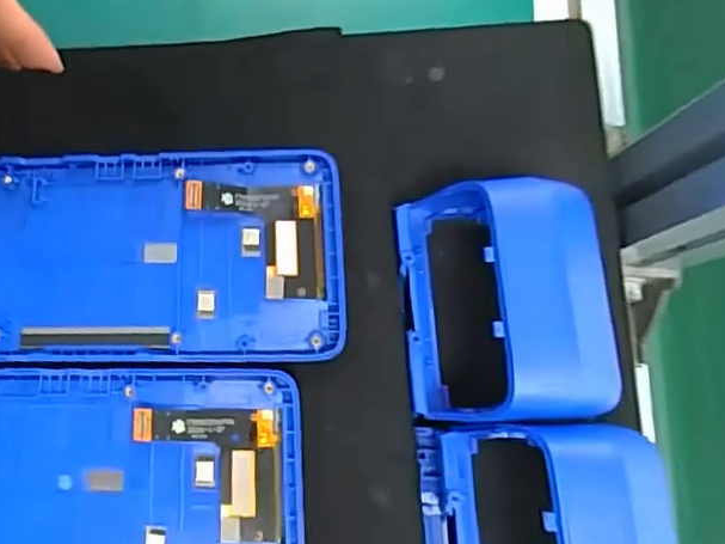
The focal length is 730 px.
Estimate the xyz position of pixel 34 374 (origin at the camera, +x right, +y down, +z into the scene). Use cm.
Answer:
(-12.1, 3.9, 25.7)

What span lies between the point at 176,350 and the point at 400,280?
0.293 ft

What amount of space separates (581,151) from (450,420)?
123 millimetres

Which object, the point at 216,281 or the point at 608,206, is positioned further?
the point at 608,206

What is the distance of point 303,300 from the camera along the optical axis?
27.5 centimetres

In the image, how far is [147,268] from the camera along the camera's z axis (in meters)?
0.273

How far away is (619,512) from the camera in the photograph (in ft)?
0.837

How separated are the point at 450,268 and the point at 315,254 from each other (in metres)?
0.065

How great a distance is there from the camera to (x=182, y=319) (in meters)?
0.269

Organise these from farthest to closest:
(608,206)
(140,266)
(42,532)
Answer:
(608,206)
(140,266)
(42,532)

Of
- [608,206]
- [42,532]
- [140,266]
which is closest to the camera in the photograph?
[42,532]

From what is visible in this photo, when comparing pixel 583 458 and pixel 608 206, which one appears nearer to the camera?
pixel 583 458

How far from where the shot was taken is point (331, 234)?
11.09 inches

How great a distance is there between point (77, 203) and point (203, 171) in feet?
0.172

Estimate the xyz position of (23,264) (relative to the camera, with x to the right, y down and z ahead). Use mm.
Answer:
(-132, -2, 266)

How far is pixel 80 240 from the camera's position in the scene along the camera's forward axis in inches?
10.71

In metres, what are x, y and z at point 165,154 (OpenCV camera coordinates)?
(-0.077, -0.046, 0.276)

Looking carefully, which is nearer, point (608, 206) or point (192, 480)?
point (192, 480)

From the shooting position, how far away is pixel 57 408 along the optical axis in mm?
255

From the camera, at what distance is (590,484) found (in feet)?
0.835

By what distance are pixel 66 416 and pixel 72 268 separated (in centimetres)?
5.6

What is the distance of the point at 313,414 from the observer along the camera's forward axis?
271mm

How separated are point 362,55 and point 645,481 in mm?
195
